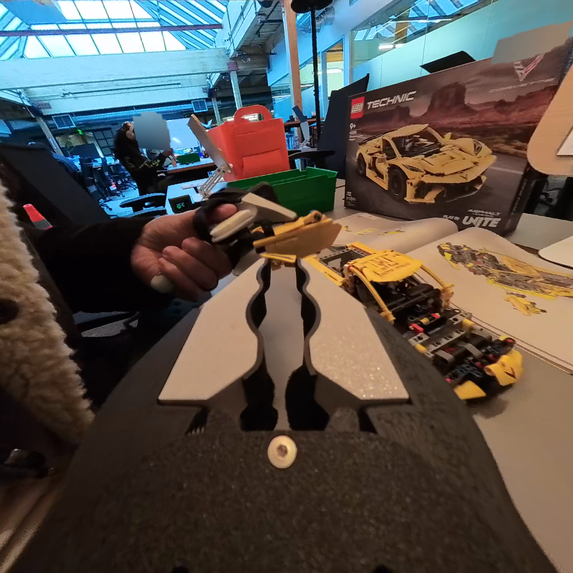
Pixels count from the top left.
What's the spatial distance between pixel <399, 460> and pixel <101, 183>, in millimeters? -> 6112 millimeters
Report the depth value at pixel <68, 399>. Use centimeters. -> 16 centimeters
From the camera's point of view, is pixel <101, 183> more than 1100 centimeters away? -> nope
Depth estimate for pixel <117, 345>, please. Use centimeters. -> 31 centimeters
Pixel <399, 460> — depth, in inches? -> 2 inches
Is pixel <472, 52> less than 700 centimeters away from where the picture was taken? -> yep
